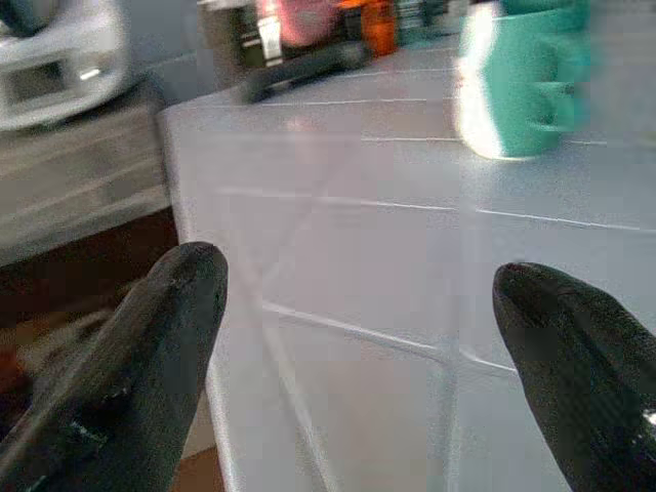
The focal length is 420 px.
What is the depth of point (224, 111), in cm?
55.2
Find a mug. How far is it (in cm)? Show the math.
Position in the image: (525, 48)
Edge pixels: (458, 79), (586, 79)
Span in the image = 586 - 458 = 128 px
Real span: about 7.6 cm
Distance from the camera = focal length * real span / span in the image = 420 * 7.6 / 128 = 24.9 cm
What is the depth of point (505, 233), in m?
0.226
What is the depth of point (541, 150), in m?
0.273
